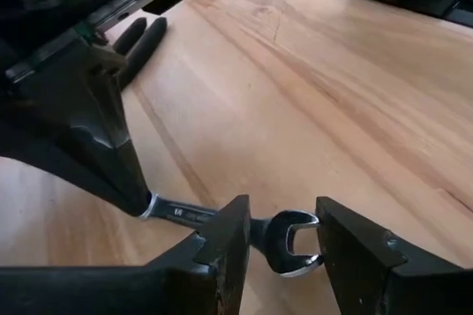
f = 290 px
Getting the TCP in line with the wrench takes 0.6 cm left and 0.4 cm down.
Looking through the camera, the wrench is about 10.2 cm away.
